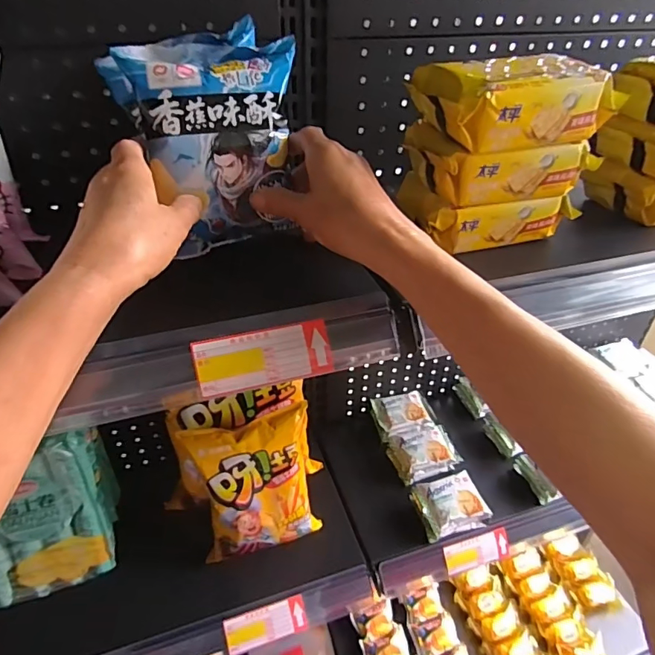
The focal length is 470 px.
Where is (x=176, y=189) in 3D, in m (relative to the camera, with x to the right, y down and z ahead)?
(-0.120, -0.109, 0.374)

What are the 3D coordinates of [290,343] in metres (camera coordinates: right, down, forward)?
(-0.026, 0.011, 0.334)

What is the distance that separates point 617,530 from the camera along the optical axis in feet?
0.806

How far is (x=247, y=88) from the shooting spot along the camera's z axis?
0.366m

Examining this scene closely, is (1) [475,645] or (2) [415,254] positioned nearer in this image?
(2) [415,254]

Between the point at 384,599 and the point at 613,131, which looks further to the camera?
the point at 384,599

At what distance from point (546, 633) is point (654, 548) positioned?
987mm

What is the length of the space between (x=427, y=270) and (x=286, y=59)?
219 mm

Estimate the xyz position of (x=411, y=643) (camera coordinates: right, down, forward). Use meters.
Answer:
(0.176, 0.666, 0.996)

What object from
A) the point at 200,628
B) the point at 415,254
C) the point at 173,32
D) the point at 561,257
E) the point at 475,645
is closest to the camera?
the point at 415,254

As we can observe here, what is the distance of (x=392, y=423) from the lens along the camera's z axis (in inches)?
29.03

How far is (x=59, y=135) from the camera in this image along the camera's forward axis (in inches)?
17.22

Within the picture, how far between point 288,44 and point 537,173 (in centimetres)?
22.6

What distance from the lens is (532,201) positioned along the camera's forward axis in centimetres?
40.2

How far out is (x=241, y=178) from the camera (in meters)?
0.384

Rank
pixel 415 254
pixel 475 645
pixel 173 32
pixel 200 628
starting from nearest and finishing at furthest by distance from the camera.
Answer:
1. pixel 415 254
2. pixel 173 32
3. pixel 200 628
4. pixel 475 645

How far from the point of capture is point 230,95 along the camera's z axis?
363mm

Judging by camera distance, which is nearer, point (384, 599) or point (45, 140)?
point (45, 140)

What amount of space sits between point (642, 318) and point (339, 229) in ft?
2.553

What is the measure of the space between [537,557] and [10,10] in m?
1.311

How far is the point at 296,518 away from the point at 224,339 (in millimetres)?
344

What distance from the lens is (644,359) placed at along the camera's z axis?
0.850 m

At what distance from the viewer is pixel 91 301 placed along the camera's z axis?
10.25 inches
